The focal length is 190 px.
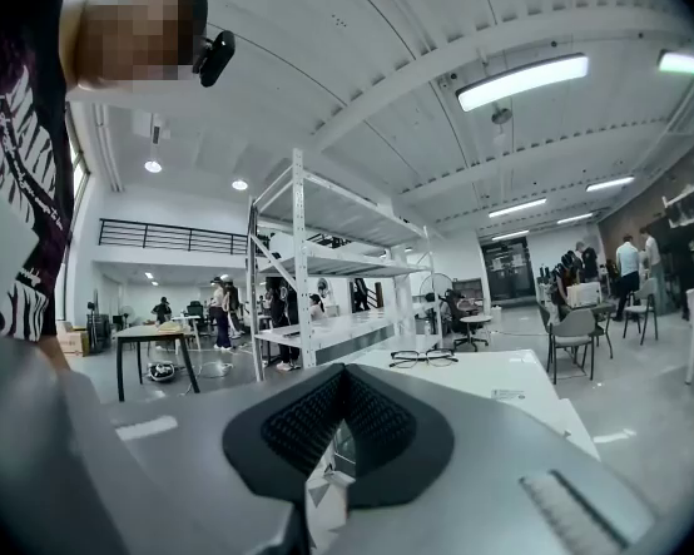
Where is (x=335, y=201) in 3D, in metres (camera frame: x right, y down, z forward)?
(-0.081, -0.511, 1.202)

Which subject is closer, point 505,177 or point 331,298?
point 505,177

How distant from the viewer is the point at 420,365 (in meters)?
0.367

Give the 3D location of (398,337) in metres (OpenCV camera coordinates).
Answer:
(0.660, 0.769, 2.296)

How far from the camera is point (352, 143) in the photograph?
6.215 feet

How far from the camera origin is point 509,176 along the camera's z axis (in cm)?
241.6

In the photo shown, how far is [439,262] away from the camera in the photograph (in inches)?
199.98

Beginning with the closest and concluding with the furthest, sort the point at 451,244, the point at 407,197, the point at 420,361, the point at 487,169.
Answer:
1. the point at 420,361
2. the point at 487,169
3. the point at 407,197
4. the point at 451,244

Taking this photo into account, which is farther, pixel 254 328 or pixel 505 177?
pixel 505 177

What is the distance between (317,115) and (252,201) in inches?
43.79

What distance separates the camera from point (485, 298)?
4502 mm

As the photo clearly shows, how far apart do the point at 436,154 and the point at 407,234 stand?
126.4 cm

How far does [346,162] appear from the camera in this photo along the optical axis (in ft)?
6.784

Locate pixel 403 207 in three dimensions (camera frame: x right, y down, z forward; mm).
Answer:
(1024, -1263, 3182)

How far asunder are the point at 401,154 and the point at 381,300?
411.4cm

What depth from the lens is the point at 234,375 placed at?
2157 mm

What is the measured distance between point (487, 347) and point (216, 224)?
26.347ft

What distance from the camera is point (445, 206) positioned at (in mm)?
3719

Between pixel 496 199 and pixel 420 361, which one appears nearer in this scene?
pixel 420 361

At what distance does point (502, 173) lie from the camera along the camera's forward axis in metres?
2.234

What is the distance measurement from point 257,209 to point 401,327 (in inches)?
86.17

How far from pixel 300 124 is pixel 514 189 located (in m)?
4.080

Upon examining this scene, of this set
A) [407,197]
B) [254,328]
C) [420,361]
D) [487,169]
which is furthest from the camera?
[407,197]
